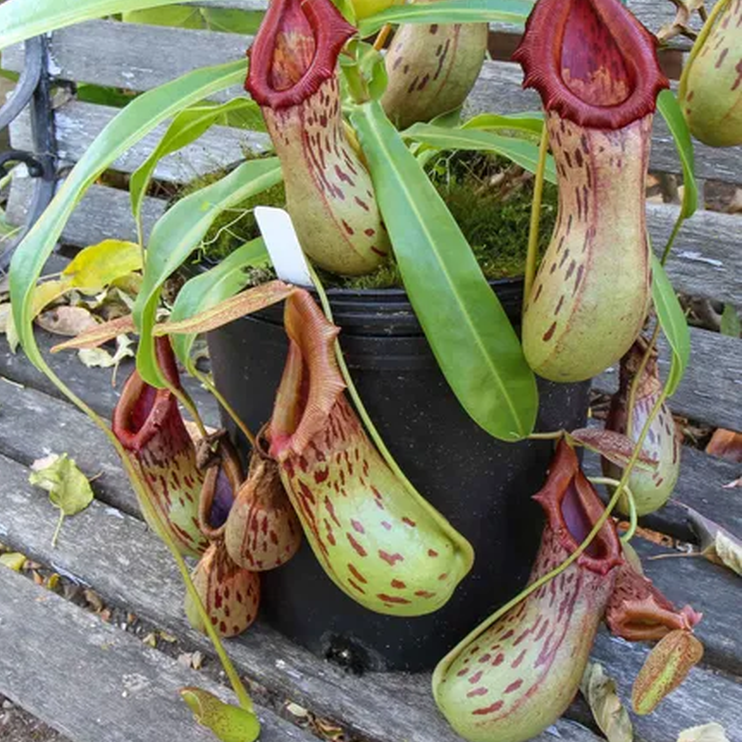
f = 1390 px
[INFO] the black plastic pot located at (x=429, y=463) width: 0.178 meters
[INFO] the black plastic pot located at (x=429, y=463) to the pitcher mouth located at (x=587, y=49) dist: 0.212 meters
[INFO] the pitcher mouth located at (x=587, y=49) range from camera: 0.557 meters
